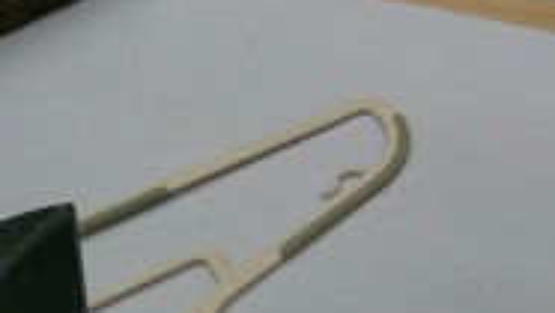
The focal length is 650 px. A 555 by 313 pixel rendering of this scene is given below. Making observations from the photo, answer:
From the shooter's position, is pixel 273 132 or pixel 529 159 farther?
pixel 273 132

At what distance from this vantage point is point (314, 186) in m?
0.323

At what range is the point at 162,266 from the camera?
0.289 m

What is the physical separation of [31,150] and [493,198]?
258mm

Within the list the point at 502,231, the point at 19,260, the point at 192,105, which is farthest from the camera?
the point at 192,105

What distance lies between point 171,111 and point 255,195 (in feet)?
0.336

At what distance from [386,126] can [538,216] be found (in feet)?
0.322

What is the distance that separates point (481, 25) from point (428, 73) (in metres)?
0.073

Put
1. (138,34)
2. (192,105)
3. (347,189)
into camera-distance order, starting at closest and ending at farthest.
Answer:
(347,189)
(192,105)
(138,34)

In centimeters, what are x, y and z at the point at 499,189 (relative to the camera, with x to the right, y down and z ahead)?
(10.6, 1.6, 30.2)

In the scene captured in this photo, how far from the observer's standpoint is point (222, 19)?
49.5 cm

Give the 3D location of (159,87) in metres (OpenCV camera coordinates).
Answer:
(-0.074, -0.043, 0.423)

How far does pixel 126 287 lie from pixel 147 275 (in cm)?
1.0

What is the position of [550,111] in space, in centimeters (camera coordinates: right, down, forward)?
(15.0, -2.5, 34.7)

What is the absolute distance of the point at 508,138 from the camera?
0.333m

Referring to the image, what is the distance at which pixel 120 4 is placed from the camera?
54.3 centimetres

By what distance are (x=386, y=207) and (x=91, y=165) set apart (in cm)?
16.5

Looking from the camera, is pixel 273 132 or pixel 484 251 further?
pixel 273 132

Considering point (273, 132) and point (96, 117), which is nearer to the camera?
point (273, 132)

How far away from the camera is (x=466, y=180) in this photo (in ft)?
1.017

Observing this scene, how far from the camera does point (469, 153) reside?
1.072 feet

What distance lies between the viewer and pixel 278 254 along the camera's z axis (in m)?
0.285

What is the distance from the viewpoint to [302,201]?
12.40 inches
